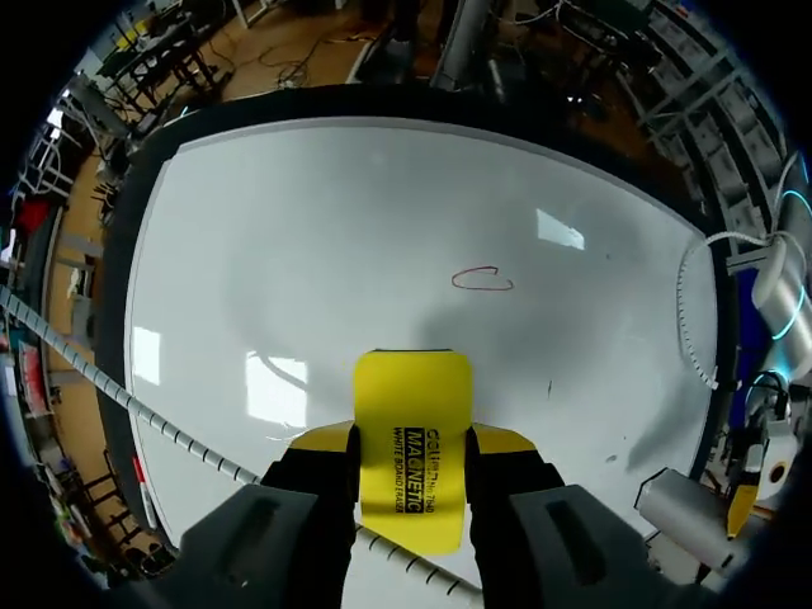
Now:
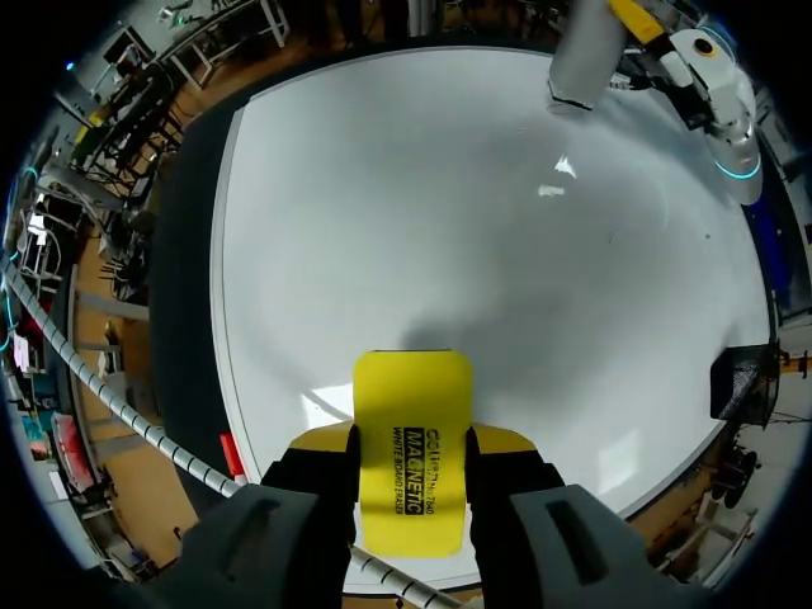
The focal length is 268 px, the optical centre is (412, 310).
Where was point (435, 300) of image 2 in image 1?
[239, 462]
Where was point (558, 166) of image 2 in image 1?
hidden
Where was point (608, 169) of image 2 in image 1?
[484, 392]
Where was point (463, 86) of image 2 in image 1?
[349, 218]
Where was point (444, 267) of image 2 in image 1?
[246, 446]
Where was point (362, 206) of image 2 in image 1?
[202, 369]
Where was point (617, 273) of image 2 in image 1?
hidden
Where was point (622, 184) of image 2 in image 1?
[493, 413]
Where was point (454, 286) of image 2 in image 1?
[251, 461]
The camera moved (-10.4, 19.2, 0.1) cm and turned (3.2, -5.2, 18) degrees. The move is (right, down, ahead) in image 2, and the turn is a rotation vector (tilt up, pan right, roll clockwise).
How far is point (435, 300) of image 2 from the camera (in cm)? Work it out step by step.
Match in image 1: (239, 462)
Lens distortion: too large to triangulate
Depth ≈ 17.5 cm
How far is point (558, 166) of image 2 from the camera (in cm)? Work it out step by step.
Match in image 1: hidden, so can't triangulate
Depth ≈ 18.7 cm
